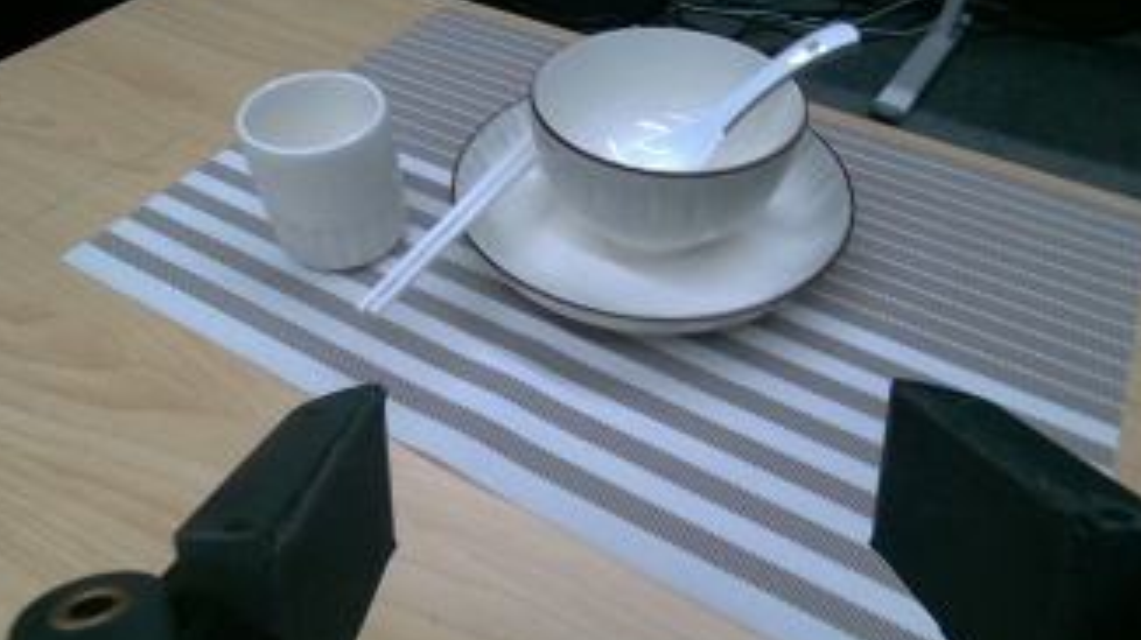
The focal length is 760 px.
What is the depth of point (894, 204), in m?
0.391
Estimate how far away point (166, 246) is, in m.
0.367
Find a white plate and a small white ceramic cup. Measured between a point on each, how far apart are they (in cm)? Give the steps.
White plate: pixel (694, 292), depth ≈ 34.0 cm
Small white ceramic cup: pixel (313, 124), depth ≈ 34.7 cm
Offset in the image plane ≈ 19.0 cm
Depth offset = 34.7 − 34.0 = 0.7 cm
Total distance = √(offset in the image plane² + depth offset²) = √(19.0² + 0.7²) = 19.0 cm
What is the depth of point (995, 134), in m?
1.581
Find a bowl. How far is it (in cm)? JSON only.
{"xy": [631, 78], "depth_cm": 35.3}
